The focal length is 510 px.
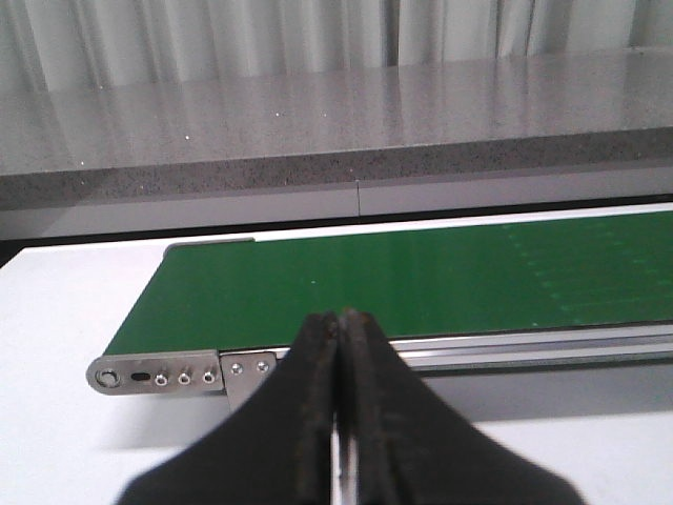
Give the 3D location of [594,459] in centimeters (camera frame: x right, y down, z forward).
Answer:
(15.1, 13.4, 30.5)

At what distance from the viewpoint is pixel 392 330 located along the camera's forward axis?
0.32m

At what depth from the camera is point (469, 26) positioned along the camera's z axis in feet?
3.69

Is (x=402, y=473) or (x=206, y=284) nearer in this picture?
(x=402, y=473)

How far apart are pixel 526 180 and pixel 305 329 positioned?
552mm

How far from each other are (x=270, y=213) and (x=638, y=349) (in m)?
0.42

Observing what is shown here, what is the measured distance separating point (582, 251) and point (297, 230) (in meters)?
0.33

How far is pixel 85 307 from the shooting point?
50.1 cm

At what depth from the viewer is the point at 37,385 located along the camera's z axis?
1.321ft

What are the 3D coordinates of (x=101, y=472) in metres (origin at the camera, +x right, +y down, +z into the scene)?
(-0.146, 0.151, 0.322)

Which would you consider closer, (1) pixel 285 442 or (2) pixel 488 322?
(1) pixel 285 442

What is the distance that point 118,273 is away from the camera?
0.56m

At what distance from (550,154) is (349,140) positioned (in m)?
0.23

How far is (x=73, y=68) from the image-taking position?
43.55 inches

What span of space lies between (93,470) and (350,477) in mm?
304

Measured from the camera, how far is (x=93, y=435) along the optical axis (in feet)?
1.15

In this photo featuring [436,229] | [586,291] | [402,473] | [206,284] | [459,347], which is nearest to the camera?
[402,473]

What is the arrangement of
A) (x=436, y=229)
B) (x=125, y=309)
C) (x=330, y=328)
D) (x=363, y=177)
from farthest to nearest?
(x=363, y=177) > (x=125, y=309) > (x=436, y=229) > (x=330, y=328)

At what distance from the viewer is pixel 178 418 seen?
0.36m

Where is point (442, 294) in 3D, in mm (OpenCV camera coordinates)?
(71, 44, 351)

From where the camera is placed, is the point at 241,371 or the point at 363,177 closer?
the point at 241,371

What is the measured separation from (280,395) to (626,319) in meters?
0.29

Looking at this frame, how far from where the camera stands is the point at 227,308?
35.6 centimetres
